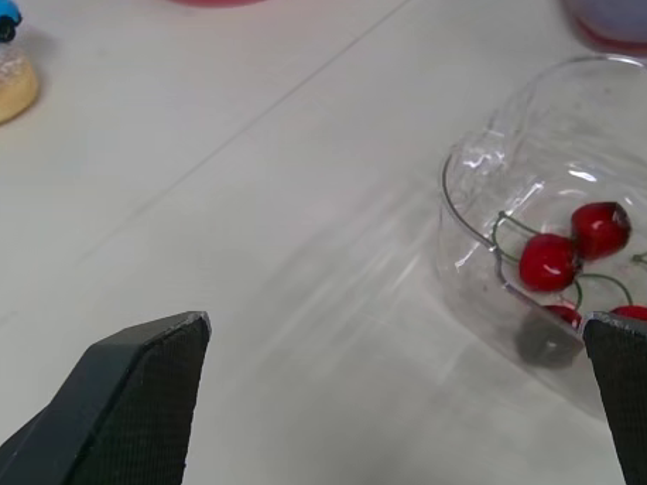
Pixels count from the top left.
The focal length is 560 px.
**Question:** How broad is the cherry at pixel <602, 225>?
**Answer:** Just about 2.9 centimeters.

